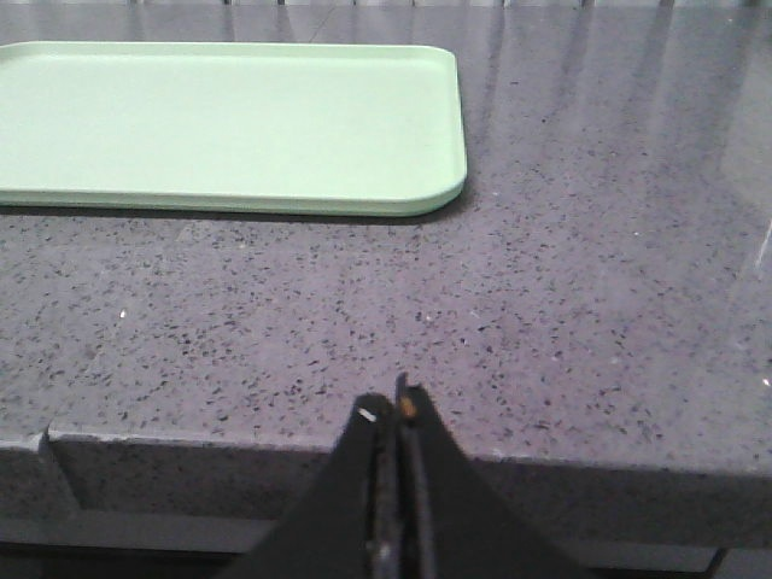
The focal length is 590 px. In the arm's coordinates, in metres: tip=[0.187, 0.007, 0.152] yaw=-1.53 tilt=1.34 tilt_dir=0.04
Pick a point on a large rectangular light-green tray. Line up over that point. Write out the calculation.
Large rectangular light-green tray: at (230, 121)
Where the gripper would land: (405, 576)
Offset right in the image ≈ -0.100 m
Offset up in the image ≈ 0.288 m
Image right, in the arm's axes = (cos(yaw), sin(yaw)) = (cos(-1.53), sin(-1.53)) = (0.041, -0.999)
Image up, in the arm's axes = (-sin(yaw), cos(yaw)) = (0.999, 0.041)
Move = offset right · image right + offset up · image up = -0.100 · (0.041, -0.999) + 0.288 · (0.999, 0.041) = (0.284, 0.112) m
Goal = tip + move = (0.187, 0.007) + (0.284, 0.112) = (0.471, 0.119) m
Distance to move = √(0.284² + 0.112²) = 0.305 m
Lined up already (within 0.02 m)? 0.305 ≥ 0.02, so no
